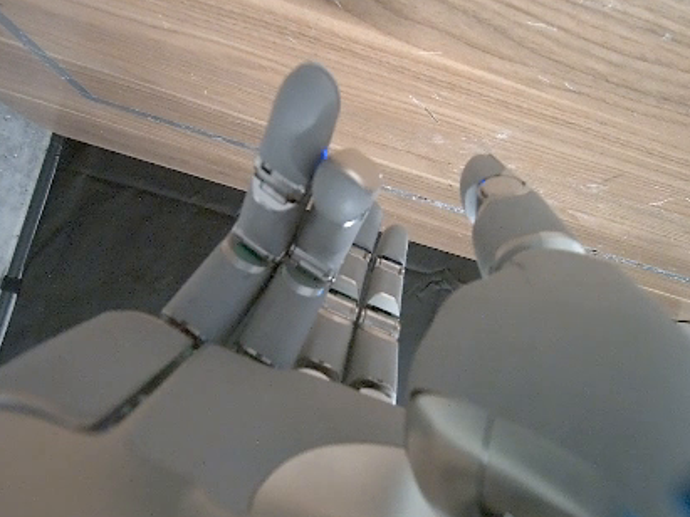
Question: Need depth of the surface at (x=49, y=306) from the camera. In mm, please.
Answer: The depth is 686 mm.

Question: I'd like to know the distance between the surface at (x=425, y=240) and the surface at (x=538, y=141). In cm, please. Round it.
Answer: roughly 42 cm

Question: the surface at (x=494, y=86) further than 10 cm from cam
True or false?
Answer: true

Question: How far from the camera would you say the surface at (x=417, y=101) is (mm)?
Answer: Around 280 mm.

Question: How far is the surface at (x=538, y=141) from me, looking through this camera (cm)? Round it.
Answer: Depth: 29 cm.

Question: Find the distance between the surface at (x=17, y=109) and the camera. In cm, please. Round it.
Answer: Somewhere near 60 cm.

